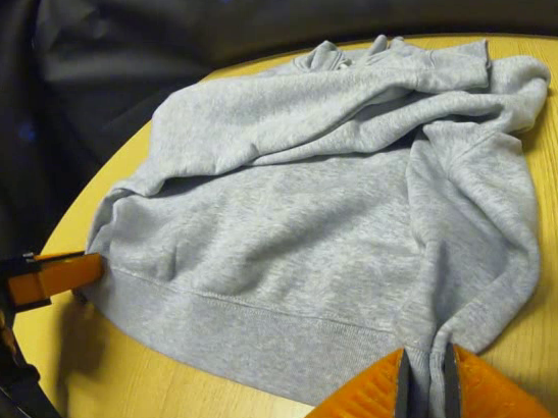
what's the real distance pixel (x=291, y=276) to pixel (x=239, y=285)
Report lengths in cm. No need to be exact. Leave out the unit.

4

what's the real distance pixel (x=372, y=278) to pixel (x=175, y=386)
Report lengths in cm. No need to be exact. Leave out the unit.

16

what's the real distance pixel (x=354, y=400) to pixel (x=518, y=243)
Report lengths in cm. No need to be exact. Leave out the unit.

12

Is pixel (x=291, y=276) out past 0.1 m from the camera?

yep

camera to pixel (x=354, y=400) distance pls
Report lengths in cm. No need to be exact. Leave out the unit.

10

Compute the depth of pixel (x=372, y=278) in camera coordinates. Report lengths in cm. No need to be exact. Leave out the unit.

17

